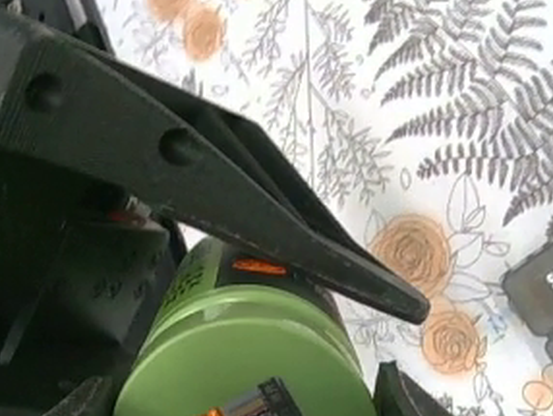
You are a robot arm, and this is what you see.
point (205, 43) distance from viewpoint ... 424 millimeters.
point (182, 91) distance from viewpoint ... 201 millimeters.
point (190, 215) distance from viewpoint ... 168 millimeters.
